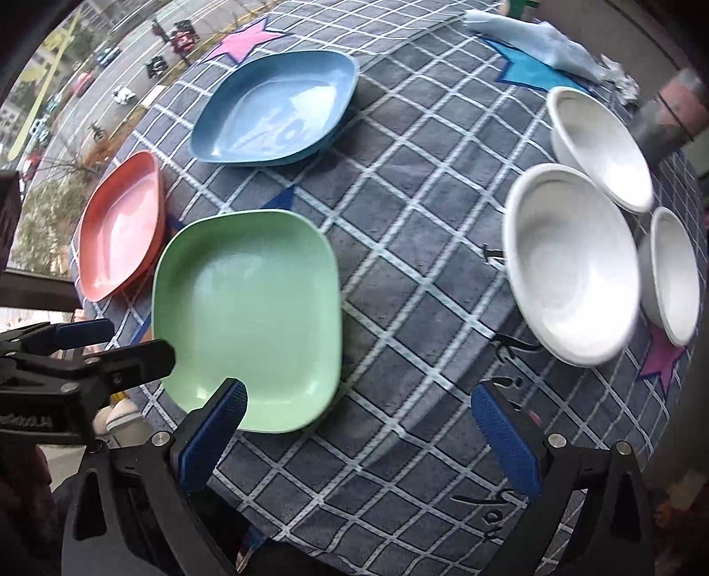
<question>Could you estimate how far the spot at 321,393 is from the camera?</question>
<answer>21.0 cm</answer>
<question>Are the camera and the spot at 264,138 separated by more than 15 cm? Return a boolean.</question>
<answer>True</answer>
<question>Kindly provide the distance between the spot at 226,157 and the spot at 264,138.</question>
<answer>4.6 cm</answer>
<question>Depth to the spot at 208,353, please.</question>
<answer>22.7 cm</answer>
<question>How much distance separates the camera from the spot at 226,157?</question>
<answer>24.0 cm</answer>
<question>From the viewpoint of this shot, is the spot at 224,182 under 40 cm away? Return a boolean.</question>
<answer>True</answer>
